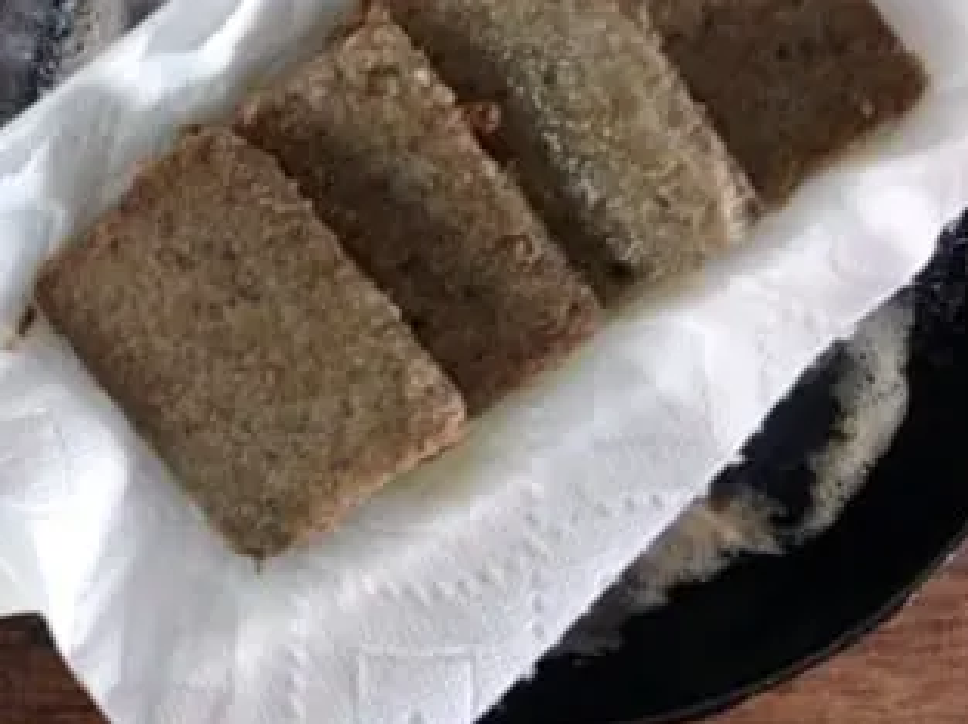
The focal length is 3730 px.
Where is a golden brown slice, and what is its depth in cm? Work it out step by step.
Pixel: (248, 344)
Endpoints: (122, 199), (372, 490)
Span in the image = sqrt((372 - 122)^2 + (490 - 199)^2) = 384 px
True span: about 9.6 cm
Depth = focal length * true span / span in the image = 3730 * 9.6 / 384 = 93.2 cm
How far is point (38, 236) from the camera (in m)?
0.943
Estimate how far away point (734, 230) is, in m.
0.932
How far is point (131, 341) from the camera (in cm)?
93.8
